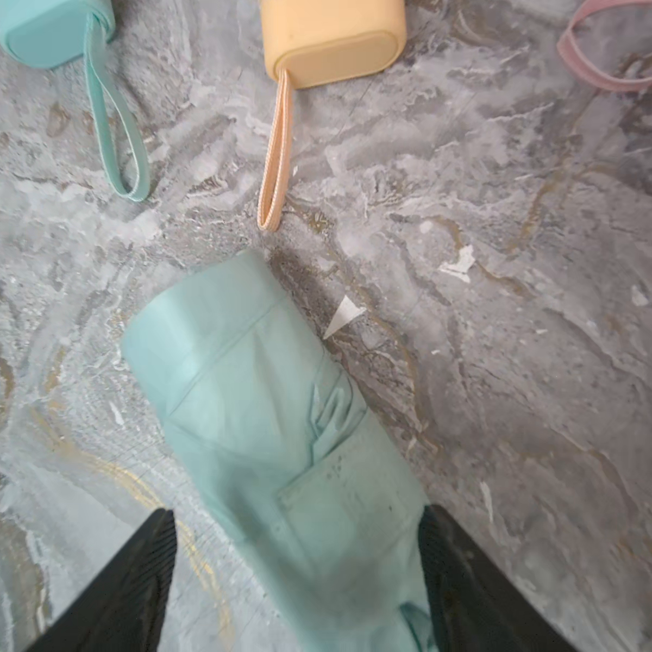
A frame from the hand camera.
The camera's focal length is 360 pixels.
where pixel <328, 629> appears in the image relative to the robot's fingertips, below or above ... below
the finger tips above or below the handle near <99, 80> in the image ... below
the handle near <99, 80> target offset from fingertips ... left 0.092 m / up 0.105 m / forward 0.126 m
